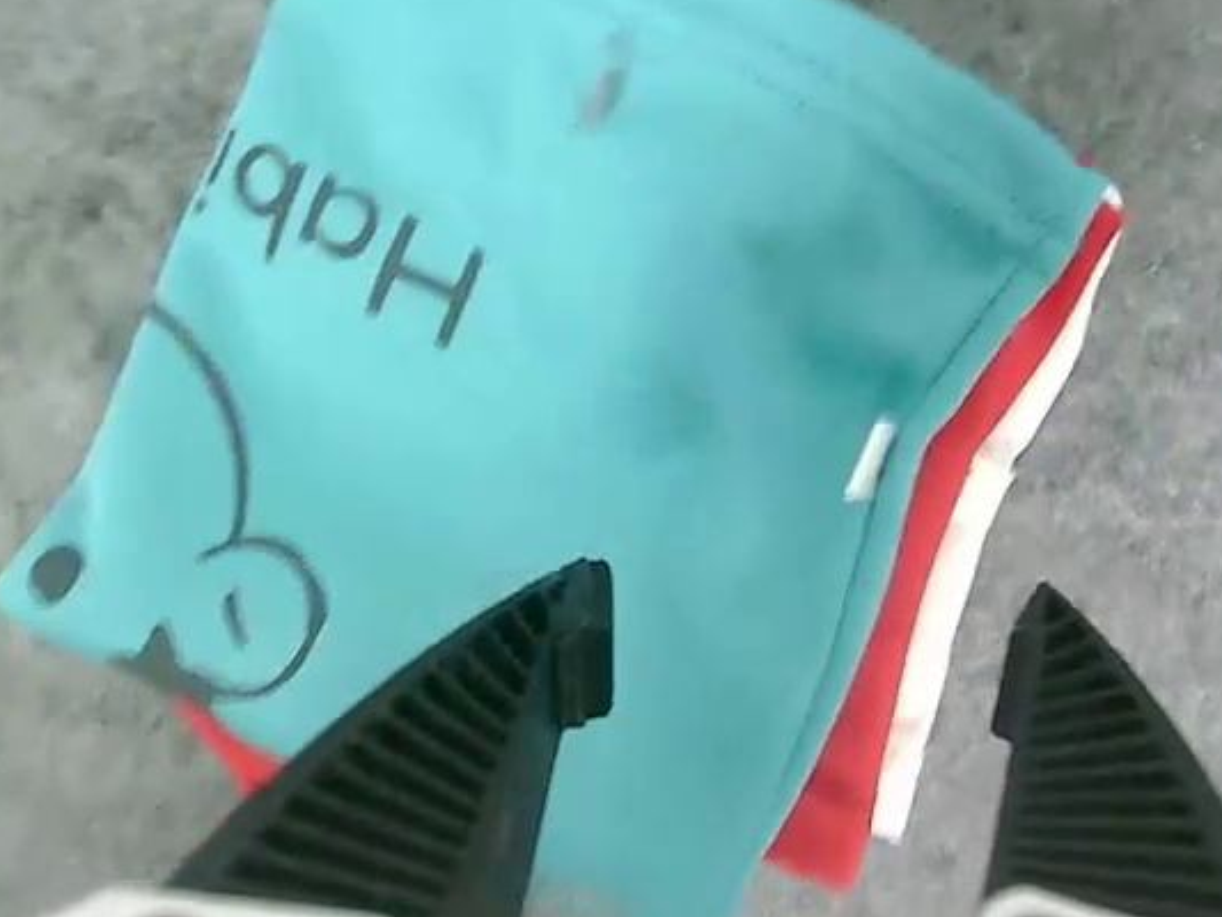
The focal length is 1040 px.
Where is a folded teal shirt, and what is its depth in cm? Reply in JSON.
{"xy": [576, 285], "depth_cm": 19.0}
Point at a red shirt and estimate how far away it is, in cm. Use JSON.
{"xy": [1009, 393], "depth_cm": 19.8}
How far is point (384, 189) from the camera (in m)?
0.190
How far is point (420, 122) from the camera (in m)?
0.189
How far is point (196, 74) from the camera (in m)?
0.210
